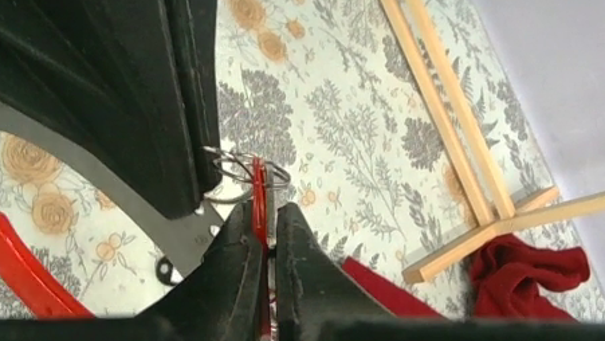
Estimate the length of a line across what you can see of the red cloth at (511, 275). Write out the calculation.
Actual span ≈ 10.4 cm
Edge pixels: (470, 274), (586, 279)
Span in pixels = √((586 − 470)² + (279 − 274)²) = 116 px
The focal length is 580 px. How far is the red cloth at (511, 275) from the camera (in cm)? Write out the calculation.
Depth = focal length × actual span ÷ span in pixels = 580 × 10.4 ÷ 116 = 52.0 cm
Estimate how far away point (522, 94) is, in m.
0.750
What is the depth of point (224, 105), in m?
0.482
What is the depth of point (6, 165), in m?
0.371
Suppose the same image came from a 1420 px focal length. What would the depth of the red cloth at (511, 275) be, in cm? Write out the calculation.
Depth = focal length × actual span ÷ span in pixels = 1420 × 10.4 ÷ 116 = 127.3 cm
